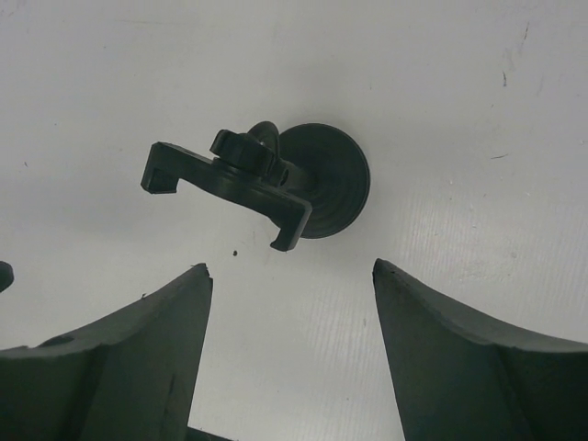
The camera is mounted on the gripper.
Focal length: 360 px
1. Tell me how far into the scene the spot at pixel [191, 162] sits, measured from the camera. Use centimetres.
15.9 cm
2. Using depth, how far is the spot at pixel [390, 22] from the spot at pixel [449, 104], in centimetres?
9.4 cm
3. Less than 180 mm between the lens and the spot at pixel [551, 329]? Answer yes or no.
no
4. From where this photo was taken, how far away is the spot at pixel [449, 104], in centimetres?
32.6 cm
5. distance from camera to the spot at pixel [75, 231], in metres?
0.422 m
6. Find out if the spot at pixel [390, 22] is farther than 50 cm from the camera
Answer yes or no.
no
